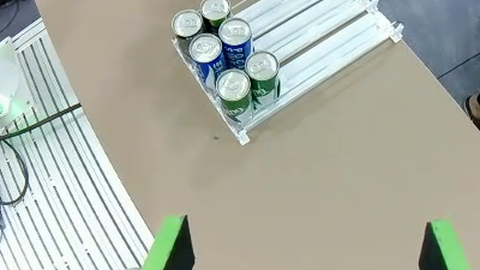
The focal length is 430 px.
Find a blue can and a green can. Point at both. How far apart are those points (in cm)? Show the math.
Blue can: pixel (234, 31), depth ~ 67.0 cm
Green can: pixel (234, 90), depth ~ 64.1 cm
Difference in the image plane ~ 9.4 cm
Depth difference = 67.0 - 64.1 = 2.9 cm
Straight-line distance = sqrt(difference in the image plane**2 + depth difference**2) = sqrt(9.4**2 + 2.9**2) = 9.8 cm
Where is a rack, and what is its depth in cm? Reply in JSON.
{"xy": [319, 22], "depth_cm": 84.2}
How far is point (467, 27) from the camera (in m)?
1.91
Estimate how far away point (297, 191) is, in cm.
73.2
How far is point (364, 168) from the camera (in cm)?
75.0
